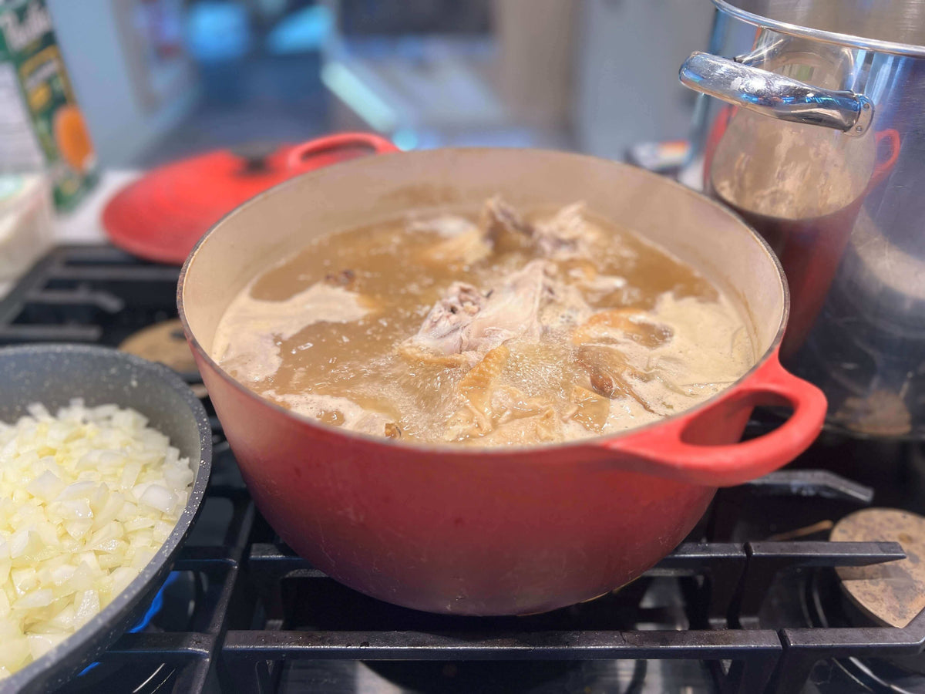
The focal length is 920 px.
The span of the rim of dutch oven at (x=486, y=448) along its longest direction is 0.260 m.
Of the red pot lid at (x=211, y=191) and the rim of dutch oven at (x=486, y=448), the lower depth value goes to the rim of dutch oven.
